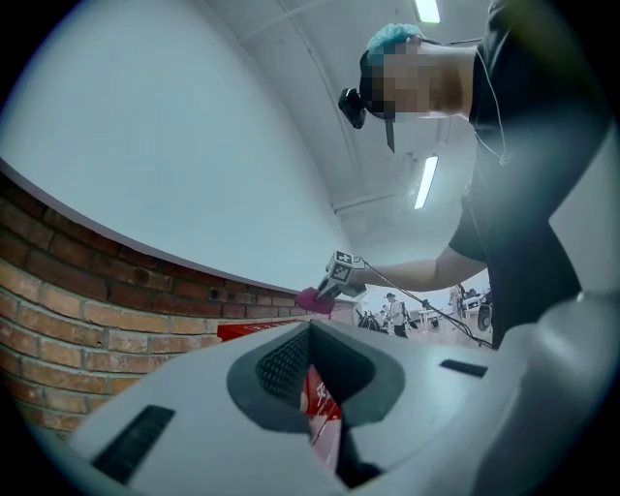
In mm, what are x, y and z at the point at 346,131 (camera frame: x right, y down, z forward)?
(401, -1323, 1373)

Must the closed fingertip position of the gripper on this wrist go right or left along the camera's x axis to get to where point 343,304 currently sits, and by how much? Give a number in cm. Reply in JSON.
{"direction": "right", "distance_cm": 51.1}

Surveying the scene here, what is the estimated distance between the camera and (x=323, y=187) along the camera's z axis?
190.1 centimetres

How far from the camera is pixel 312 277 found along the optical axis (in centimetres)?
99.6

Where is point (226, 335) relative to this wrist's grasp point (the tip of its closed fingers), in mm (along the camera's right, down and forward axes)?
(-170, 115, 123)

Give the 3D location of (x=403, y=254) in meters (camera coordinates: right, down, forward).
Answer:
(2.173, 0.150, 3.099)

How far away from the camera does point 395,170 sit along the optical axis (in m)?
1.88

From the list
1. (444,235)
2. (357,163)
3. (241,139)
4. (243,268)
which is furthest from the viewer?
(444,235)

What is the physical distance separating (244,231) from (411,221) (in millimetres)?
3680

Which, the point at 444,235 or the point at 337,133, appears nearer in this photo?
the point at 337,133

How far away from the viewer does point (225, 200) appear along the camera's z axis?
0.43 m

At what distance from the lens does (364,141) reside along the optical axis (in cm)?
152.1

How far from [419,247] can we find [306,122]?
3.41 m

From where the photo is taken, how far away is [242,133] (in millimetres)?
544

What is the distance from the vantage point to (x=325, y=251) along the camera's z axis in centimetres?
143.4

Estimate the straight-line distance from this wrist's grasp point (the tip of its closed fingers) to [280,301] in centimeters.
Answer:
77.0

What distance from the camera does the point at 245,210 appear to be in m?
0.52

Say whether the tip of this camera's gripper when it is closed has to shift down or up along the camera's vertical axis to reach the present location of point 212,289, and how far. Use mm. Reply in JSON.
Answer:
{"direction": "down", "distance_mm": 96}

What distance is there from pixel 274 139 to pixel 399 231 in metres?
3.47

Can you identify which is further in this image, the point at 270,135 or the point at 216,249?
the point at 270,135

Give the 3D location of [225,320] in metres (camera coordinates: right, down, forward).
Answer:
(-0.322, 0.273, 0.472)

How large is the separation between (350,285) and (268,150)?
2.745 ft

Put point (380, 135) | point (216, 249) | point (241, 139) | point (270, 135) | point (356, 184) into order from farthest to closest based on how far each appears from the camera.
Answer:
point (356, 184) → point (380, 135) → point (270, 135) → point (241, 139) → point (216, 249)

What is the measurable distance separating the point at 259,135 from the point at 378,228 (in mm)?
3431

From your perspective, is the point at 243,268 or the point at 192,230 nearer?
the point at 192,230

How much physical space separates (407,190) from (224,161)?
242.9 centimetres

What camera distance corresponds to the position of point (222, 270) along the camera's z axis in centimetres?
37.8
